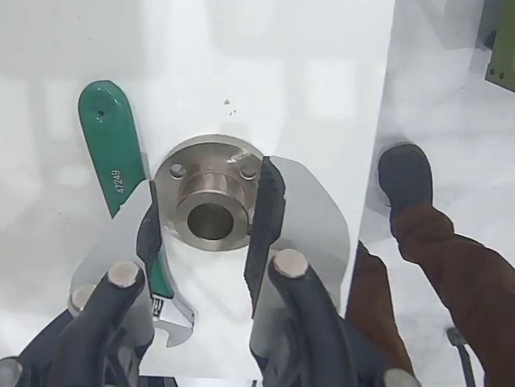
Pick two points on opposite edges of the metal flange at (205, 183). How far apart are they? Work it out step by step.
Real size ~ 4.7 cm
Opposite edges: (196, 247), (213, 134)
Size in the image = sqrt((213 - 196)**2 + (247 - 134)**2) = 114 px
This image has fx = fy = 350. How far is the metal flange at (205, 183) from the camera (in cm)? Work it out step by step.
Depth = focal length * real size / size in the image = 350 * 4.7 / 114 = 14.4 cm
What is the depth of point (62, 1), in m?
0.123
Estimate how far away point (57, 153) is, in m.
0.158
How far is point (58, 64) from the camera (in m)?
0.136
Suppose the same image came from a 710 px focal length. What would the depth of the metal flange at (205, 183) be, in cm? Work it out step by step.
Depth = focal length * real size / size in the image = 710 * 4.7 / 114 = 29.3 cm
